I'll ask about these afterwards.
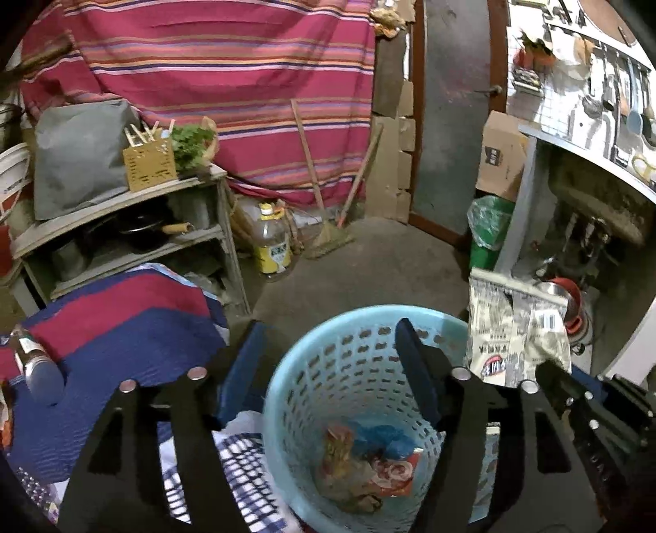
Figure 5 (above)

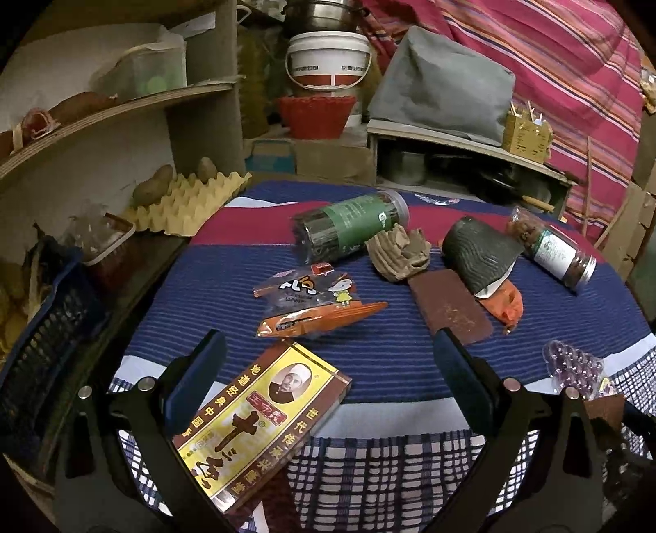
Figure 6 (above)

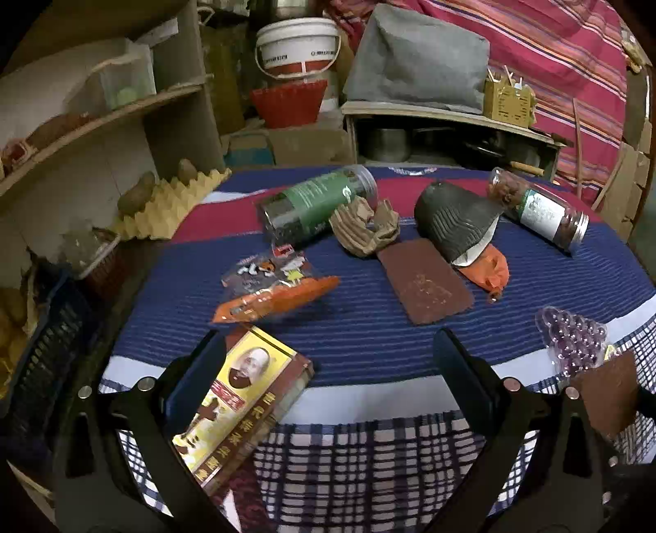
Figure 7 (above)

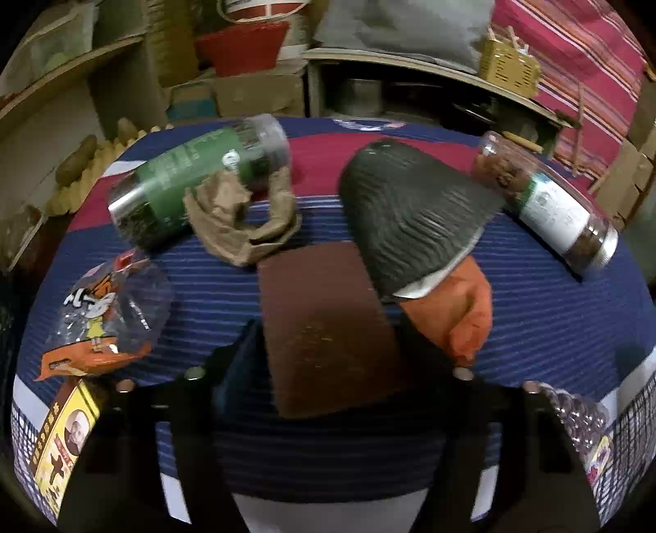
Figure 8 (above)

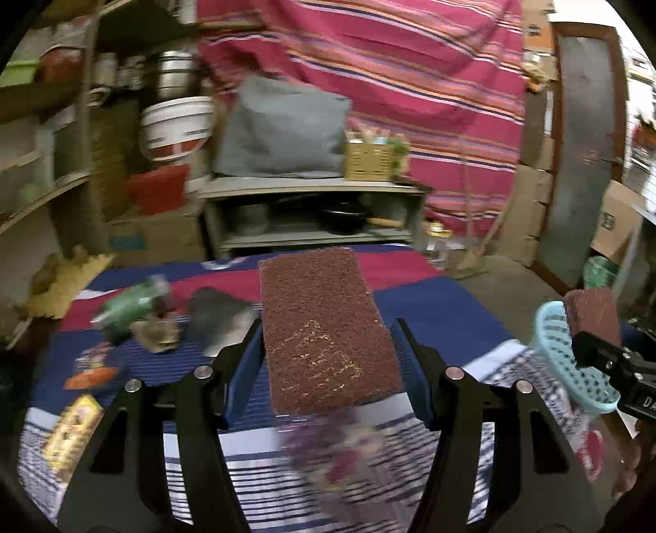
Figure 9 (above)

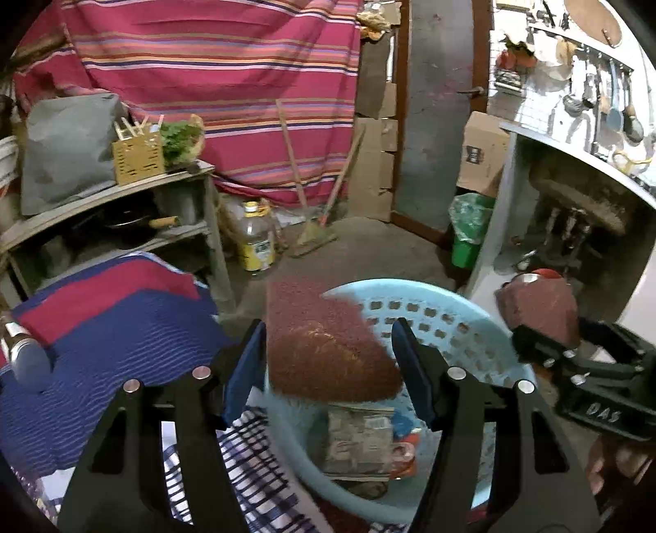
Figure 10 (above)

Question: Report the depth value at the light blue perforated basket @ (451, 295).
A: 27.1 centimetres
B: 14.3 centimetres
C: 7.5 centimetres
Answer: A

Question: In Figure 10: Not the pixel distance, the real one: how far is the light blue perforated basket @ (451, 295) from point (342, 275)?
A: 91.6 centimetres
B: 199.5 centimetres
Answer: A

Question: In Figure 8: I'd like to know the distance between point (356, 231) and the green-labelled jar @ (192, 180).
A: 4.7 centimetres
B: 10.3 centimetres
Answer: B

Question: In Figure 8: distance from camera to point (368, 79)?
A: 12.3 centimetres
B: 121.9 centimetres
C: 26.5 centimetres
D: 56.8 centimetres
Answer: D

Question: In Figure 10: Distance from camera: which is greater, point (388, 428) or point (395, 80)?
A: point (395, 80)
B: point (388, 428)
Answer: A

